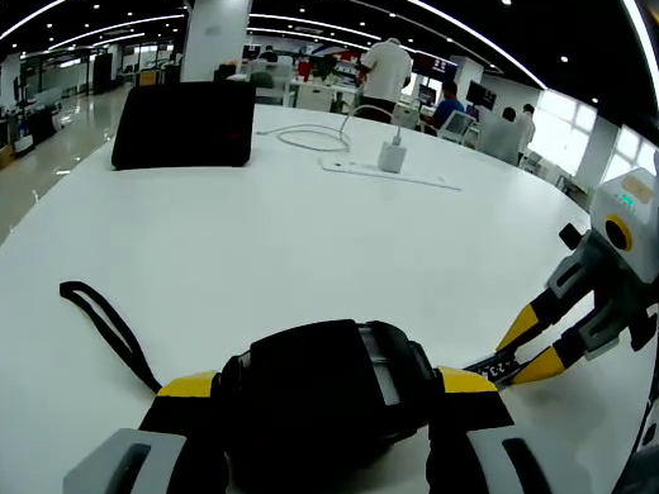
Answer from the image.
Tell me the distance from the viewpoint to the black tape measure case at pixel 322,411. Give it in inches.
2.3 inches, roughly.

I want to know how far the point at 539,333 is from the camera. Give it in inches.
Looks like 6.5 inches.

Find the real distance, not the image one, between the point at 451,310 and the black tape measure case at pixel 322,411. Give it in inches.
7.6 inches

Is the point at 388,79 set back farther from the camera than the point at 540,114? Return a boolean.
False

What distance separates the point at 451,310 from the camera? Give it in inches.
The point at 451,310 sits about 8.5 inches away.

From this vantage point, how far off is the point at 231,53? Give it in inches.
163.7 inches or so.

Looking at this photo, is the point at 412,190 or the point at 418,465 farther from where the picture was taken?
That's the point at 412,190.

